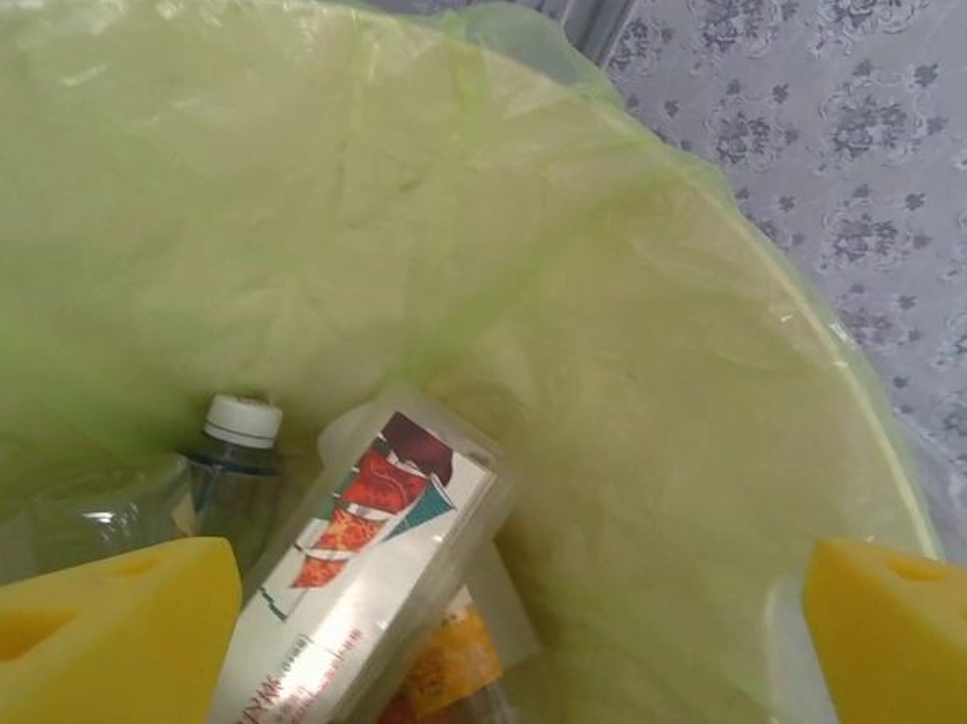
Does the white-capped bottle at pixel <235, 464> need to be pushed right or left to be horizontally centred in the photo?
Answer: right
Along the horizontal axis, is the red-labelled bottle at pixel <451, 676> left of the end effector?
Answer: Yes
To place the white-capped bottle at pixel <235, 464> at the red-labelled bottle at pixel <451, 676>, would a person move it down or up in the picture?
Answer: down
